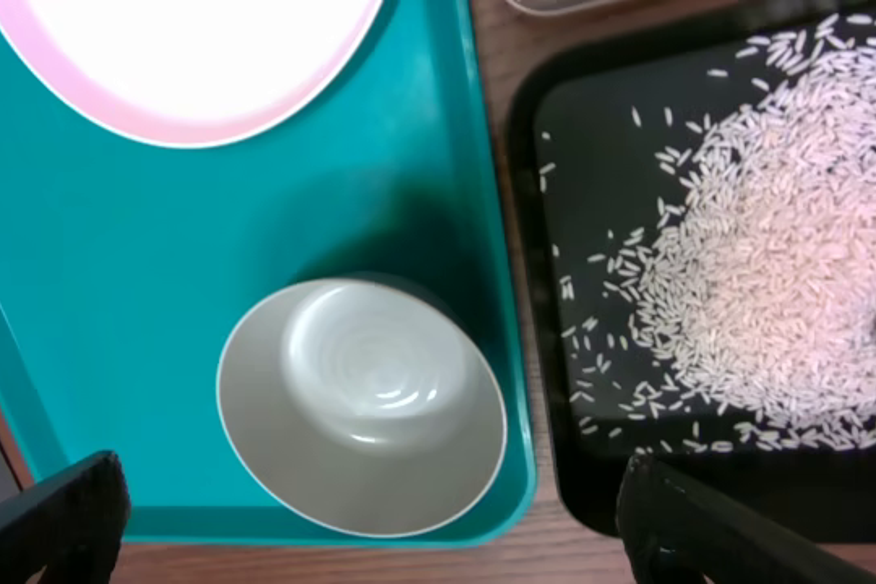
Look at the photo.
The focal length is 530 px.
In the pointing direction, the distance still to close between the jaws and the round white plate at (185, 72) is 16.9 centimeters.
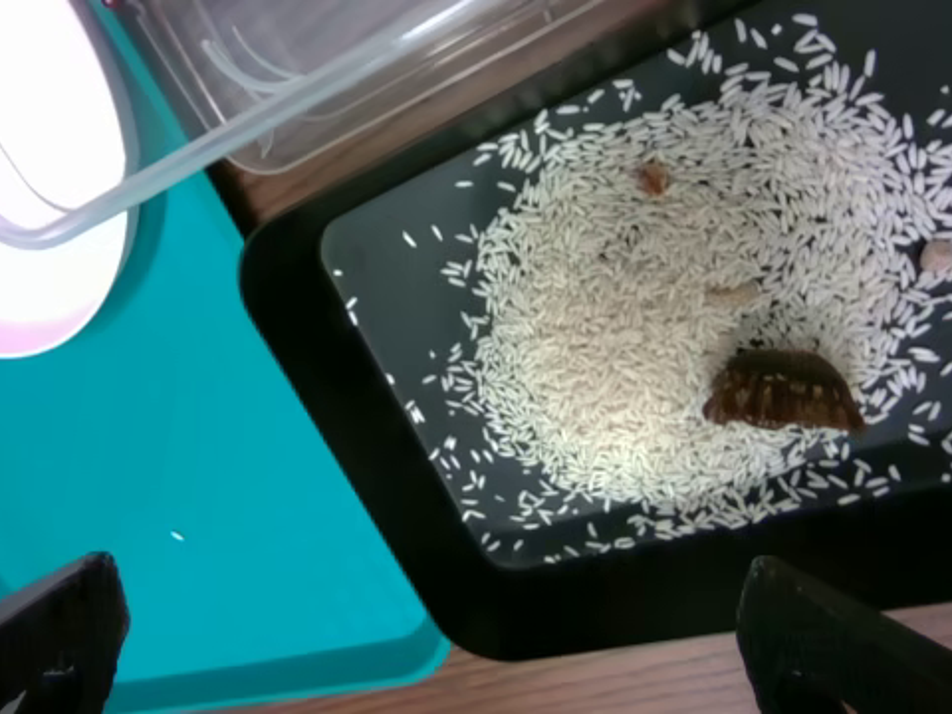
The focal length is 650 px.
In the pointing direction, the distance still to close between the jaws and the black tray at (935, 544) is 9.4 centimeters.
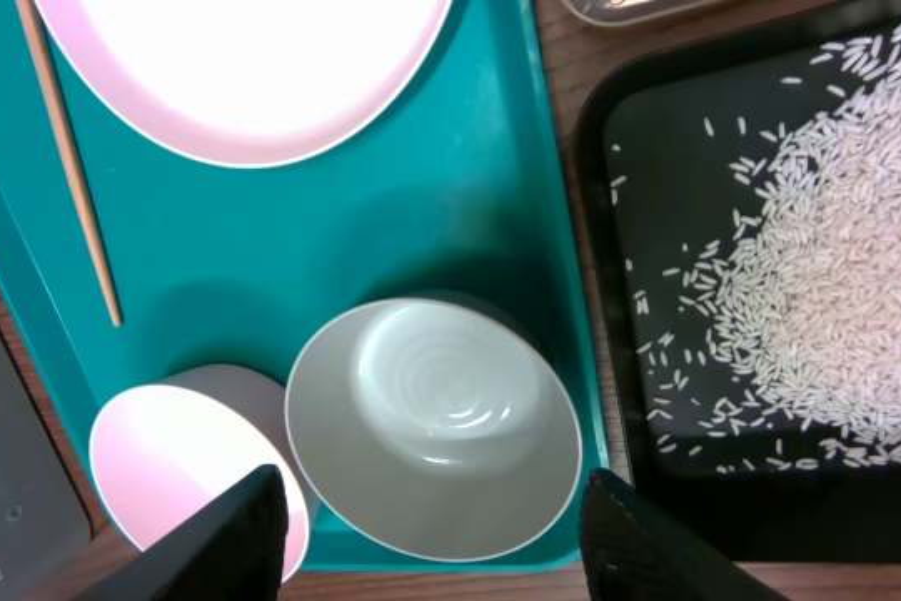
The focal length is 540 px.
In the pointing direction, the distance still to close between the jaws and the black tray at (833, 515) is 9.7 centimeters.
